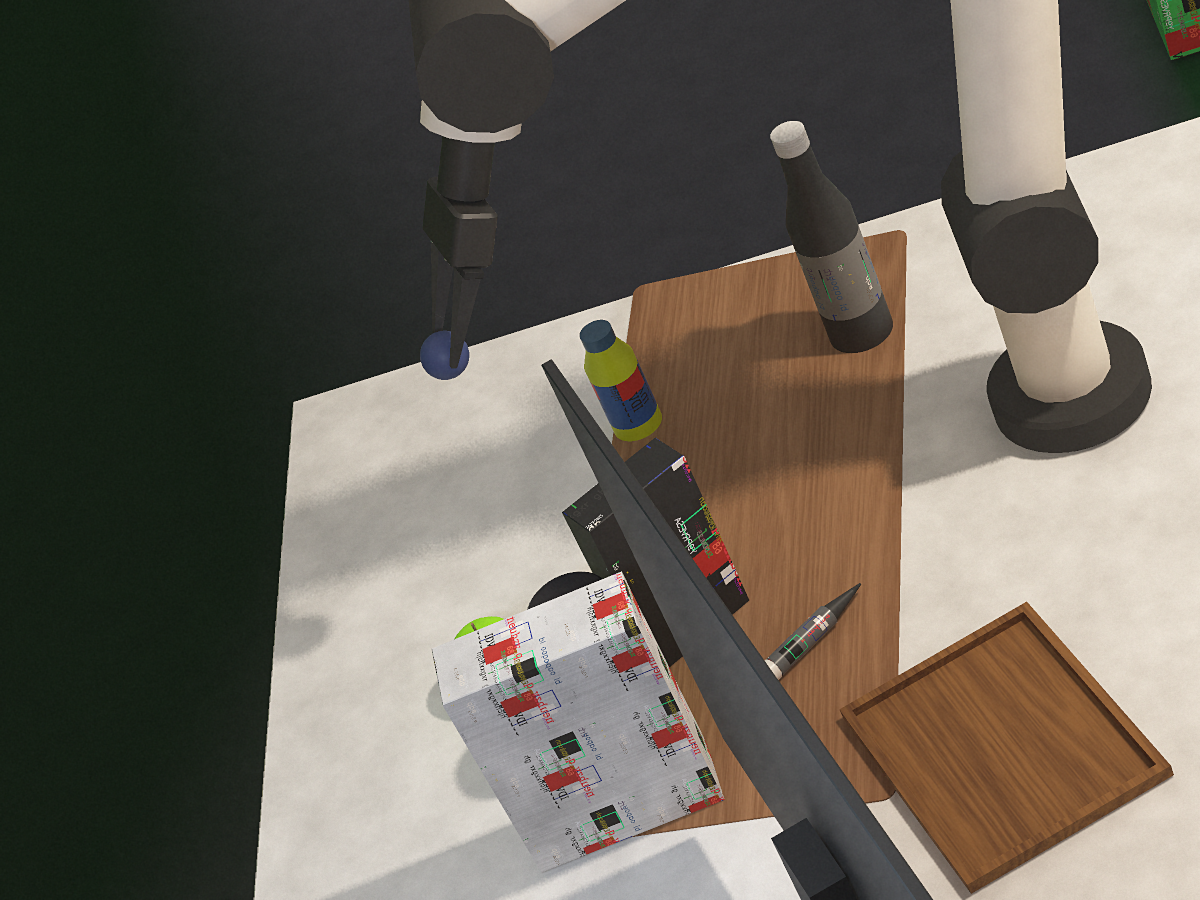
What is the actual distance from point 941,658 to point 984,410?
29.2 centimetres

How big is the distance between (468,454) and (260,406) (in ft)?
5.103

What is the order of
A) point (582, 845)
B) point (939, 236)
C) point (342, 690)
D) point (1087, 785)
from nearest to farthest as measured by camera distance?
point (1087, 785)
point (582, 845)
point (342, 690)
point (939, 236)

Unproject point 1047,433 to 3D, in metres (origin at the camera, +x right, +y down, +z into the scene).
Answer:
(0.369, -0.014, 2.047)

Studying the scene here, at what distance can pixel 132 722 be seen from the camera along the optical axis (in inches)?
134.02

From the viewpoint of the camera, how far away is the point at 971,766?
1.851 m

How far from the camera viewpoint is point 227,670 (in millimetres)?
3414

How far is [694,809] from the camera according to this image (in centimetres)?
191.5

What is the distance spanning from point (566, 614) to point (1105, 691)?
1.330 ft

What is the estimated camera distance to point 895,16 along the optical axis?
4.010 metres

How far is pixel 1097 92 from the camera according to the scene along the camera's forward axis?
12.058 ft

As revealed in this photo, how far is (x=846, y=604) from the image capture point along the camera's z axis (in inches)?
79.08

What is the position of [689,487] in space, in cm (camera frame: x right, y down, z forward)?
(7.1, 3.0, 197.3)

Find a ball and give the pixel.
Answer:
(440, 356)

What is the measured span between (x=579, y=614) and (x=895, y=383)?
0.502 m

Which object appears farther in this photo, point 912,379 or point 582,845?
point 912,379

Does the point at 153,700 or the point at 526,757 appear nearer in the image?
the point at 526,757

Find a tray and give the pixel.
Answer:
[1004,746]

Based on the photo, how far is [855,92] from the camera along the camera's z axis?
12.775ft
